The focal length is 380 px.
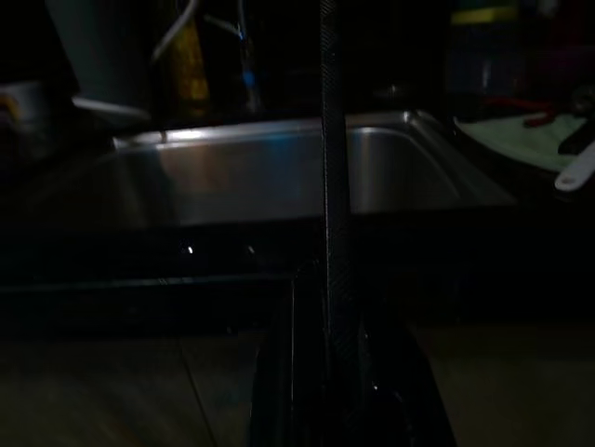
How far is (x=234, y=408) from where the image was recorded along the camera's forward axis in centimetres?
31.7

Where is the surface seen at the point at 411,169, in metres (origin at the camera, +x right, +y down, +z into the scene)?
(0.160, -0.069, 0.529)

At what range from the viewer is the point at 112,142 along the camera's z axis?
657mm

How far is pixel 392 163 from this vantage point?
57.6cm

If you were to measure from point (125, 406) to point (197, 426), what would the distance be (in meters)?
0.065

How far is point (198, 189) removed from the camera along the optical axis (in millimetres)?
665

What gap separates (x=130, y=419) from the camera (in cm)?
33.1

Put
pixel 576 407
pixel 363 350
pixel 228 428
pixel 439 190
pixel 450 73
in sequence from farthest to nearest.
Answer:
pixel 450 73 > pixel 439 190 > pixel 228 428 > pixel 576 407 > pixel 363 350

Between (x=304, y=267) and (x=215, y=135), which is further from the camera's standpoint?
(x=215, y=135)

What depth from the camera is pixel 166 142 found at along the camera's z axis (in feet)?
2.132

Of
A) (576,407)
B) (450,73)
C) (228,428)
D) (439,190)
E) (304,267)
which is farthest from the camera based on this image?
(450,73)

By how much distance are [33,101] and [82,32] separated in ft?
0.655

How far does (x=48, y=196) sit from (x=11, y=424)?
10.99 inches

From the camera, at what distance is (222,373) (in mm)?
296

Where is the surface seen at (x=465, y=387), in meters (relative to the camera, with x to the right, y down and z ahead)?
(0.127, 0.129, 0.283)

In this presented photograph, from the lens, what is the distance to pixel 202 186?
663mm

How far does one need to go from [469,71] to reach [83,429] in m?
0.691

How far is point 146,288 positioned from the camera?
239 mm

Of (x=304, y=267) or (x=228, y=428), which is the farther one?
(x=228, y=428)

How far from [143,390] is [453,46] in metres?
0.633

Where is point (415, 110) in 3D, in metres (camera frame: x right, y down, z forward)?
(0.185, -0.170, 0.592)

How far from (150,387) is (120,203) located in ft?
1.307

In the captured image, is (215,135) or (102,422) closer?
(102,422)
